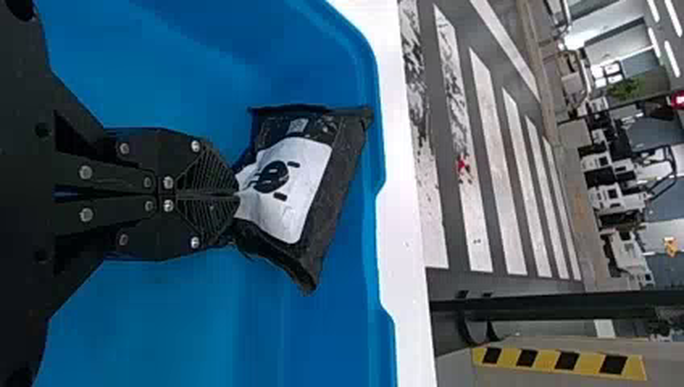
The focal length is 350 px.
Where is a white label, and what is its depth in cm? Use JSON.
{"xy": [278, 181], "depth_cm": 18.6}
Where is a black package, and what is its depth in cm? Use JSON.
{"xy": [296, 166], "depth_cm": 19.1}
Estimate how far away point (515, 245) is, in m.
3.197
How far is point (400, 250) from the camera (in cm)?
37.1
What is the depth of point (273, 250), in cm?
17.9
